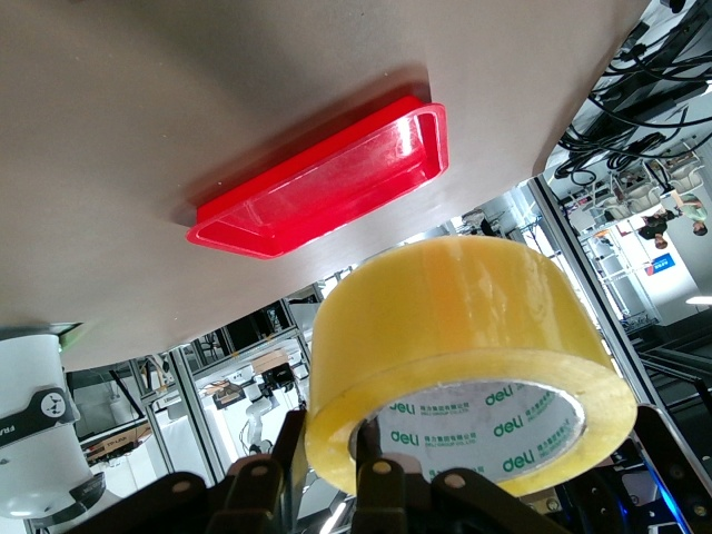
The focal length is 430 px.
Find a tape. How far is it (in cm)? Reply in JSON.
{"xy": [458, 344], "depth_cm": 11.4}
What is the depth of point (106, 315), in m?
0.736
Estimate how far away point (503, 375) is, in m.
0.120
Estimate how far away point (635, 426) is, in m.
0.299
